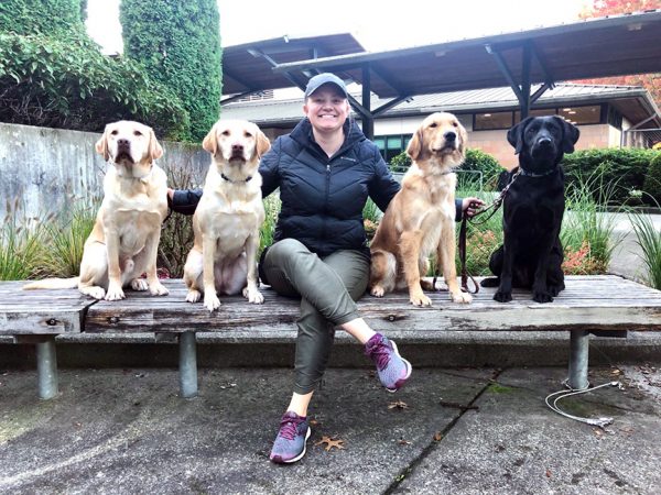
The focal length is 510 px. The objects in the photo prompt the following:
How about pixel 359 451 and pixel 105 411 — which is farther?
pixel 105 411

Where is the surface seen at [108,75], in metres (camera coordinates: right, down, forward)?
(-2.47, -1.92, 5.66)

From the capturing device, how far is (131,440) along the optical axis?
2506mm

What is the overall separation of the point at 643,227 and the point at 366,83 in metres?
6.28

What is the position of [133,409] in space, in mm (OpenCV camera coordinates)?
(-1104, 913, 2861)

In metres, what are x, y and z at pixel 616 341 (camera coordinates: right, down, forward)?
(1.93, 0.64, 3.44)

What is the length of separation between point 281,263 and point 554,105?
1701 centimetres

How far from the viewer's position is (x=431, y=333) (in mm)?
3482

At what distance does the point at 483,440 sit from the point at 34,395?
257cm

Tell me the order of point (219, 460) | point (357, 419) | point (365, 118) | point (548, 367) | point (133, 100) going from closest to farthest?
1. point (219, 460)
2. point (357, 419)
3. point (548, 367)
4. point (133, 100)
5. point (365, 118)

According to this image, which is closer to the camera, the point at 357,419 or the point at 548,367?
the point at 357,419

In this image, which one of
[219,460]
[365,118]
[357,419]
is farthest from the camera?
[365,118]

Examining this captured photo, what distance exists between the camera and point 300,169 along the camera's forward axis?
2936mm

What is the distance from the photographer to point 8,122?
5281 millimetres

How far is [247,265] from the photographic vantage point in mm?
3004

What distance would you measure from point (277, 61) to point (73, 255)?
30.0 feet

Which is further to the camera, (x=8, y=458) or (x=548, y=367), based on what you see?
(x=548, y=367)

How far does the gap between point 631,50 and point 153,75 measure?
23.9ft

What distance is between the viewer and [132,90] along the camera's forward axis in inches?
237

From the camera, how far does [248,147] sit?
8.84 ft

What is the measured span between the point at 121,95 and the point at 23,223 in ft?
6.56

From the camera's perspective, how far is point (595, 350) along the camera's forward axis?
135 inches

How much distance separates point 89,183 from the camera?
17.7ft
